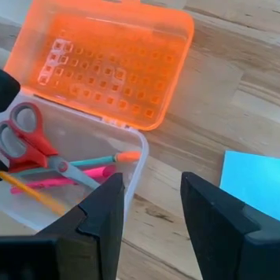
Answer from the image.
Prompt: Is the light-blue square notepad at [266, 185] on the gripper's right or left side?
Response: Right.

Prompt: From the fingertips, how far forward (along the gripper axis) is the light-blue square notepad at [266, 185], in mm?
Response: Approx. 118 millimetres.

